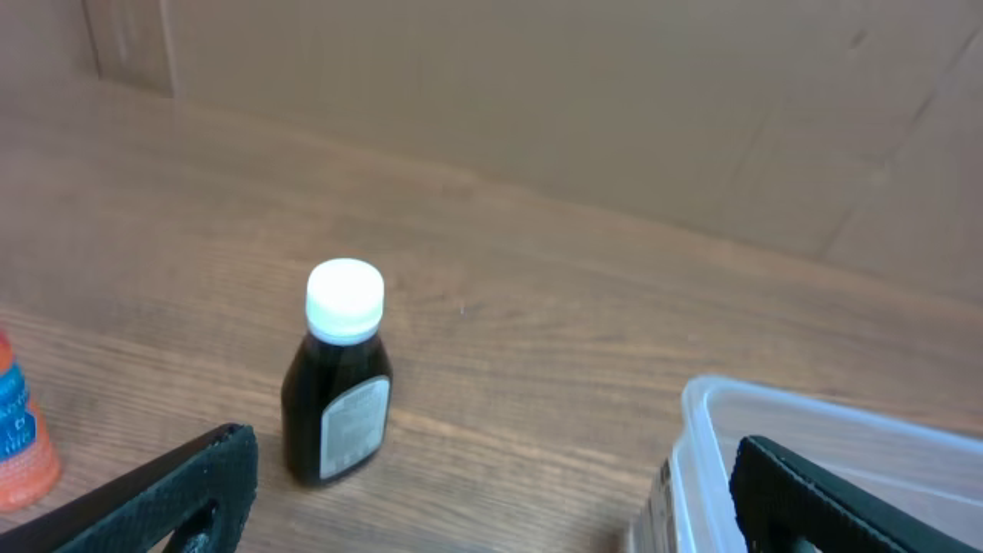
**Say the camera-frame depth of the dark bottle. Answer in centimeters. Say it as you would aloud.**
twenty centimetres

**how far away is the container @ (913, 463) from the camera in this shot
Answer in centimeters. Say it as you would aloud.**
twenty-two centimetres

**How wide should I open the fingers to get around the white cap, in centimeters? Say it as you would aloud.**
three centimetres

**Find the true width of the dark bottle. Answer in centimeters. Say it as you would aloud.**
four centimetres

